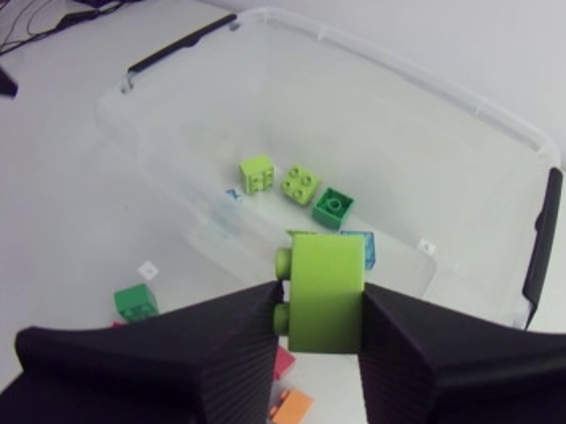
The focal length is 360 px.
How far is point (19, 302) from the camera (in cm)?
26.9
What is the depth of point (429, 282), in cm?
34.4
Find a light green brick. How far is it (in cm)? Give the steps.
Position in the image: (329, 289)
Endpoints: (315, 353), (322, 232)
Apparent size = sqrt((322 - 315)**2 + (353 - 232)**2) = 121 px
Real size ~ 3.0 cm
Distance = focal length * real size / apparent size = 360 * 3.0 / 121 = 8.9 cm
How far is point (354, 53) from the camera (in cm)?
27.7
